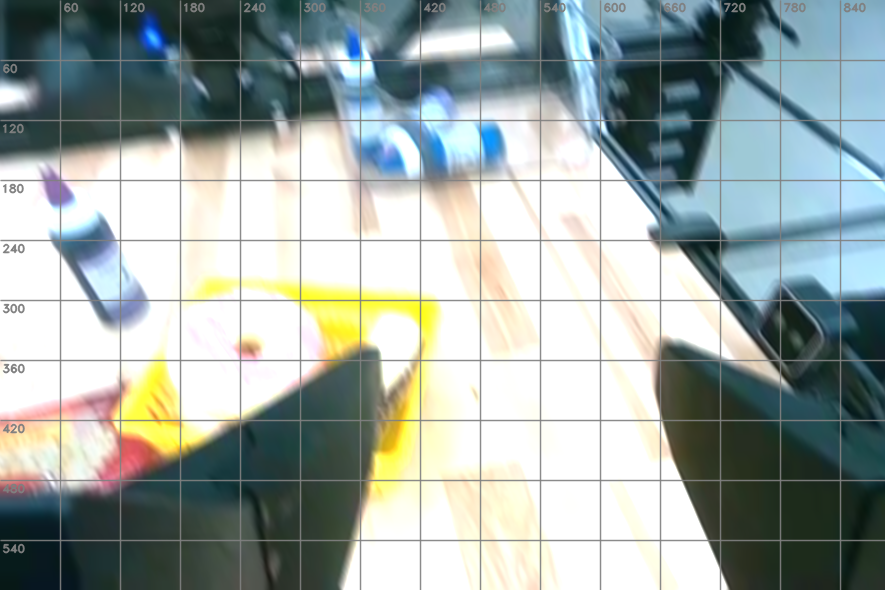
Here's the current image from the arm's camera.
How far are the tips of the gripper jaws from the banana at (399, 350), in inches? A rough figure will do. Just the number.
8
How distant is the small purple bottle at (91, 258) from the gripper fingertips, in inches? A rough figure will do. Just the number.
15
